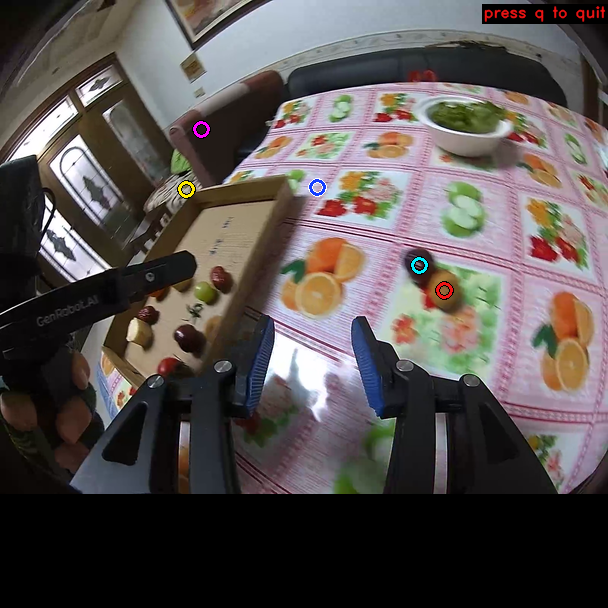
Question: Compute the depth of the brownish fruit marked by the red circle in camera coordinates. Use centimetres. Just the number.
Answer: 14.8

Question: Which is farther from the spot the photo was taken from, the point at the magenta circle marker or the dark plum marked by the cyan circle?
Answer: point at the magenta circle marker

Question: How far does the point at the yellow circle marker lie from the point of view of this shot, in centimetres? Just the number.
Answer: 167.3

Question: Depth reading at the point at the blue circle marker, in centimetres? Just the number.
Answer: 31.0

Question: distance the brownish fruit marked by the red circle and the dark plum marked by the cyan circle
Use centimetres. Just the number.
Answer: 2.9

